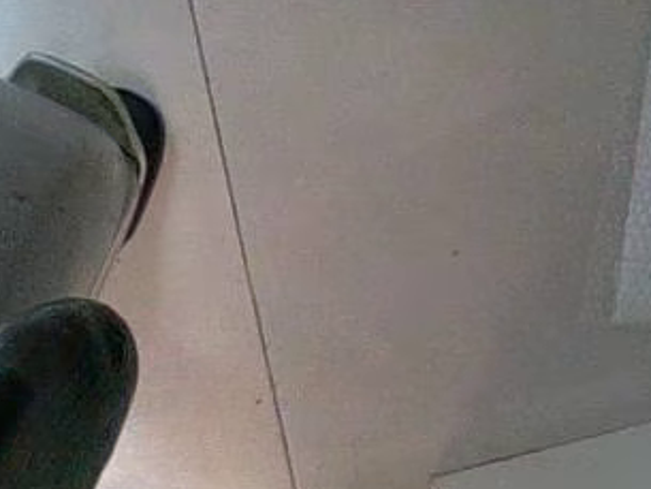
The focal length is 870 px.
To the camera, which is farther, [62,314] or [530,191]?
[530,191]

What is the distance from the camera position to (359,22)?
0.578 meters

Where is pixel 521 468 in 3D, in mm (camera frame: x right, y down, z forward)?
(149, 170, 652)

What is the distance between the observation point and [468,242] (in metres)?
0.618

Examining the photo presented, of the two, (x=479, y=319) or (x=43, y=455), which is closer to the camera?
(x=43, y=455)

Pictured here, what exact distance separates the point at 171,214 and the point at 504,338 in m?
0.258

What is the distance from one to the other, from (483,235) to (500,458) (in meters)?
0.178

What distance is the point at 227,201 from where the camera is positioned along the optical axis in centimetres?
59.5

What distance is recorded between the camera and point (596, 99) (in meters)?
0.599

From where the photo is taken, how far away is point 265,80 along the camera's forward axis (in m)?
0.580

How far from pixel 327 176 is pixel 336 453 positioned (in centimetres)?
21.1

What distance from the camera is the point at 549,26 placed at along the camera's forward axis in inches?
23.12

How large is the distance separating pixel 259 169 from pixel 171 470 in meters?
0.235

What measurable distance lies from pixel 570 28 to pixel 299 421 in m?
0.339

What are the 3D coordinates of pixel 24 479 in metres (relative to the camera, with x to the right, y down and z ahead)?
(-0.026, 0.020, 0.073)

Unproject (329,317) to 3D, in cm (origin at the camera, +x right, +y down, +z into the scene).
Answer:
(0.3, 5.2, 62.3)

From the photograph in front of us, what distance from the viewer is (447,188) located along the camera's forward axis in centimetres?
60.8

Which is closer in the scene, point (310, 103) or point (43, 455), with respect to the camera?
point (43, 455)

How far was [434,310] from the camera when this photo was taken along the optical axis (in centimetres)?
62.8

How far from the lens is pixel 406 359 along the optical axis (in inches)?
25.03

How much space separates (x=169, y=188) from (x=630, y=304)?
13.50 inches
